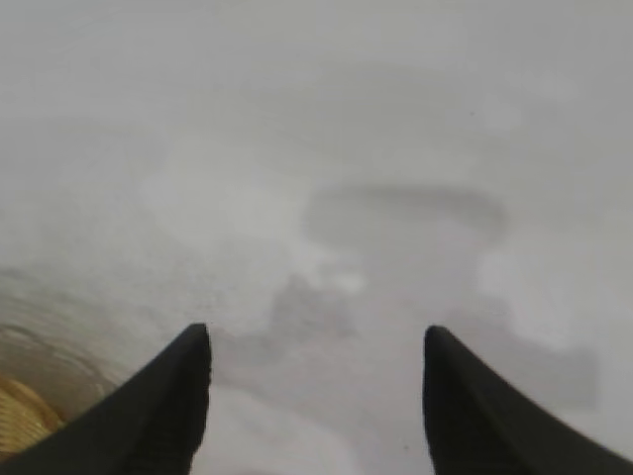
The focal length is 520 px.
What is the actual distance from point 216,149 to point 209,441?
0.460 ft

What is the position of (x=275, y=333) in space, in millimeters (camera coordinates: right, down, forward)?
(-19, 45, 245)

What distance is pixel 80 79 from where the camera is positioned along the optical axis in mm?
277

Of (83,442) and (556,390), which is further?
(556,390)

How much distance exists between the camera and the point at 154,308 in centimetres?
25.8

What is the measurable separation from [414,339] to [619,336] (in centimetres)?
8.3

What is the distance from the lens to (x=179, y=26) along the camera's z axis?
0.268m

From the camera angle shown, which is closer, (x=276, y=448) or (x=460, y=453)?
(x=460, y=453)

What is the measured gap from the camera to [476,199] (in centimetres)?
23.3

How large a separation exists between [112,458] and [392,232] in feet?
0.597

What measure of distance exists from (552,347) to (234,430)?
0.147 metres

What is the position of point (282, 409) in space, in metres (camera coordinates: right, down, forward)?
(-0.016, 0.079, 0.241)

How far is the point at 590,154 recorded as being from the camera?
0.225 meters

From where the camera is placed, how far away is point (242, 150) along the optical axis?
0.256 metres

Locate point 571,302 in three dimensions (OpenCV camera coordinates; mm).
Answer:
(108, 28, 222)

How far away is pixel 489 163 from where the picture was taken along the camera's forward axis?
0.765 ft

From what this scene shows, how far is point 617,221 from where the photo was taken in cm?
22.1

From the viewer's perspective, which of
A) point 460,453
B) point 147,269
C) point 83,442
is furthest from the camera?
point 147,269

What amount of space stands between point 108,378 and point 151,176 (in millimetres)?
102

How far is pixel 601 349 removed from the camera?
218 millimetres

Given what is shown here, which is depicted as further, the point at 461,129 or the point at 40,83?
the point at 40,83

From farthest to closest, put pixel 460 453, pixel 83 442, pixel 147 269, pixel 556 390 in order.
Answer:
1. pixel 147 269
2. pixel 556 390
3. pixel 460 453
4. pixel 83 442

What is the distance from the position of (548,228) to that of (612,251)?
0.026 metres
